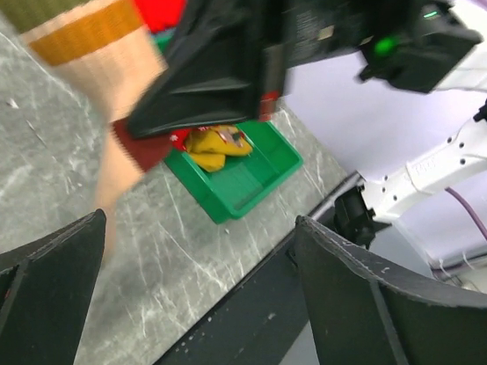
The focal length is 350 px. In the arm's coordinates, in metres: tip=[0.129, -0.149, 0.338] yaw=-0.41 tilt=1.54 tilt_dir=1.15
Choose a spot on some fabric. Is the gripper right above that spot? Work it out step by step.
Fabric: at (75, 15)
Spot straight below the gripper: (70, 354)
Offset right in the image ≈ -0.077 m
Offset up in the image ≈ 0.081 m
Image right, in the arm's axes = (cos(yaw), sin(yaw)) = (cos(-0.41), sin(-0.41)) = (0.917, -0.399)
Image up, in the arm's axes = (-sin(yaw), cos(yaw)) = (0.399, 0.917)
Move = offset right · image right + offset up · image up = -0.077 · (0.917, -0.399) + 0.081 · (0.399, 0.917) = (-0.038, 0.105) m
Target = tip + move = (0.129, -0.149) + (-0.038, 0.105) = (0.091, -0.044) m
Length of the move = √((-0.038)² + 0.105²) = 0.112 m
Lined up (within 0.02 m)? 0.112 ≥ 0.02, so no
